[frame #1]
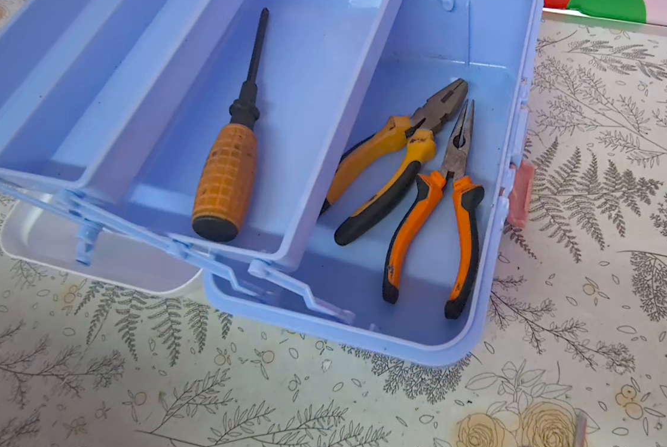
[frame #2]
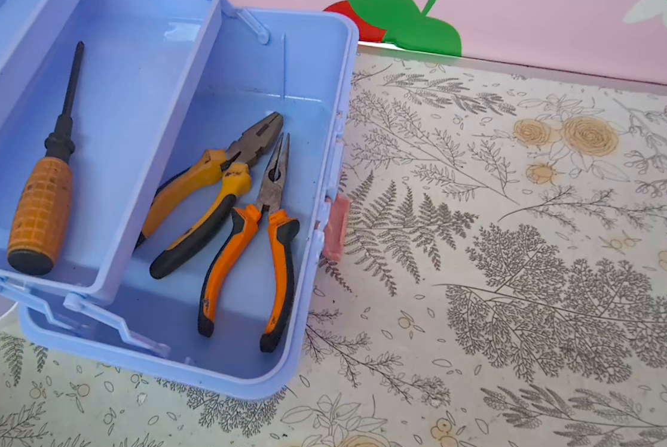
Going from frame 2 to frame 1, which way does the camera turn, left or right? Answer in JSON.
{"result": "left"}

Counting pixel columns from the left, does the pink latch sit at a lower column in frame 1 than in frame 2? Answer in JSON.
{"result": "no"}

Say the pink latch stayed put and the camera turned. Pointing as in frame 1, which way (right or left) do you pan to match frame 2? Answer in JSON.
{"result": "right"}

